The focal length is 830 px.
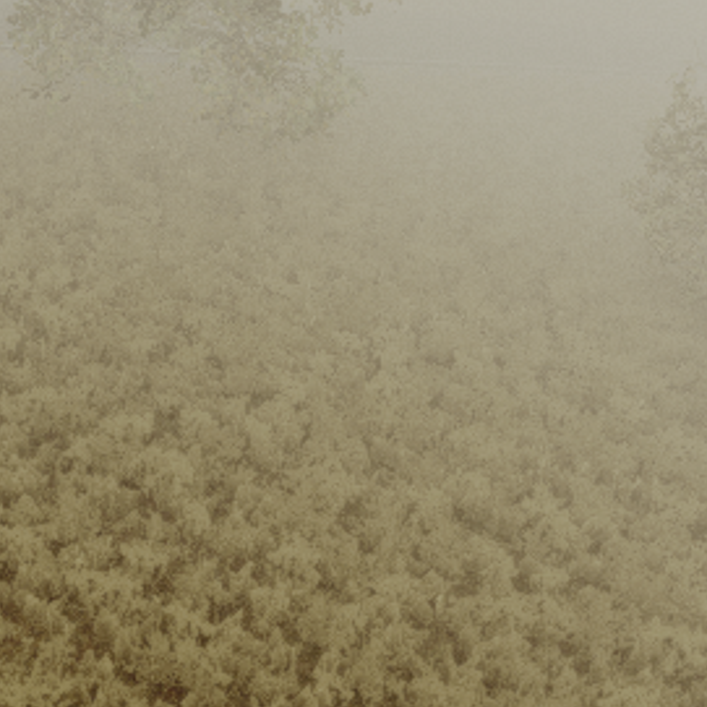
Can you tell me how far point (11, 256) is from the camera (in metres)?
11.9

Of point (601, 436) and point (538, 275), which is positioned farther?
point (538, 275)

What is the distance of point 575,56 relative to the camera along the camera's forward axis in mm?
32637

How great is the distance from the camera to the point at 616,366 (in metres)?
13.8

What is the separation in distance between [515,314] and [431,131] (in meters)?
8.39

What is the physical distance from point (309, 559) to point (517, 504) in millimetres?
2987

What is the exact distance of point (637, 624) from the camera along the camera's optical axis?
9591mm

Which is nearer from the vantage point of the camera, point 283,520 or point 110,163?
point 283,520

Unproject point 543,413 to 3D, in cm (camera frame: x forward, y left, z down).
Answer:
(1255, -256, 76)

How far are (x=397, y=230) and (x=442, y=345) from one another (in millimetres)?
3725

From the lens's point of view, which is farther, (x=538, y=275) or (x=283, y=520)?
(x=538, y=275)

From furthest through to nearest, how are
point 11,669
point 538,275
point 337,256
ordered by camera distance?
point 538,275, point 337,256, point 11,669

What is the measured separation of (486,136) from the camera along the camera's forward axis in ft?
73.3

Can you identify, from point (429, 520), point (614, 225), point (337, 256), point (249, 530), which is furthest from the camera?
point (614, 225)

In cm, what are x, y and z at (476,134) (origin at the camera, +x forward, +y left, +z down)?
(2229, -310, -584)

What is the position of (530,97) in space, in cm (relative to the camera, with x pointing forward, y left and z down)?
(2676, -540, -811)

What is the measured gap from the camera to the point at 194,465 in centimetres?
966

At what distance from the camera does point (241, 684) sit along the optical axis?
318 inches

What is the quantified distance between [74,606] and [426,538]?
383 centimetres

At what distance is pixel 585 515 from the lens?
10.9 metres

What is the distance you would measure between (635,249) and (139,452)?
12.0 metres

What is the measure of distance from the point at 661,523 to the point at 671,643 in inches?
73.2
